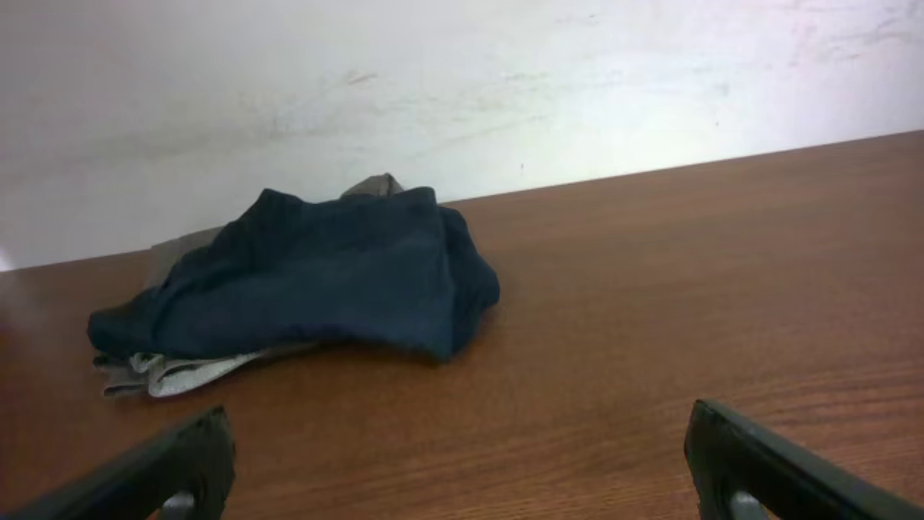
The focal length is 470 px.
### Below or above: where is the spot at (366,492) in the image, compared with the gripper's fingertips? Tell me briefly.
In the image, the spot at (366,492) is below the gripper's fingertips.

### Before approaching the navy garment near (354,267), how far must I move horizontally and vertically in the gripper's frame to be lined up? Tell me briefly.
Move 3.5in left and 4.0in down.

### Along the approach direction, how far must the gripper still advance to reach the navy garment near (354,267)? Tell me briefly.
About 10.6in.

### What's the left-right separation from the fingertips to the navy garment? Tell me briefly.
From here, 3.5in left.

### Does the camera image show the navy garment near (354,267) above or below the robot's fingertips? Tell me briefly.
The navy garment near (354,267) appears above the robot's fingertips in the camera image.

